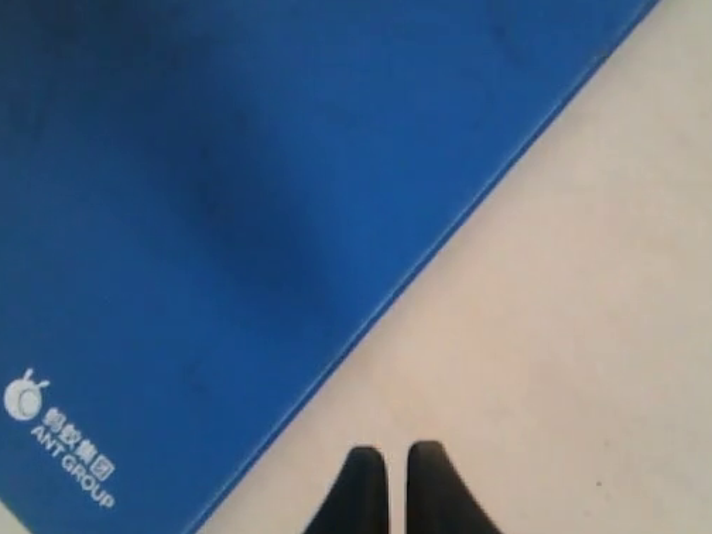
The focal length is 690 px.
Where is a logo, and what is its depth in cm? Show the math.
Position in the image: (23, 401)
Edge pixels: (11, 416), (35, 383)
Apparent span = sqrt((35 - 11)^2 + (416 - 383)^2) = 41 px
True span ≈ 1.1 cm
Distance from the camera = focal length * true span / apparent span = 690 * 1.1 / 41 = 18.5 cm
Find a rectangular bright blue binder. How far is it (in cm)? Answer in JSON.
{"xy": [192, 191], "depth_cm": 16.6}
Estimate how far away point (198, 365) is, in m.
0.17
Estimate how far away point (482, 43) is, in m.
0.15
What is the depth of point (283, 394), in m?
0.16
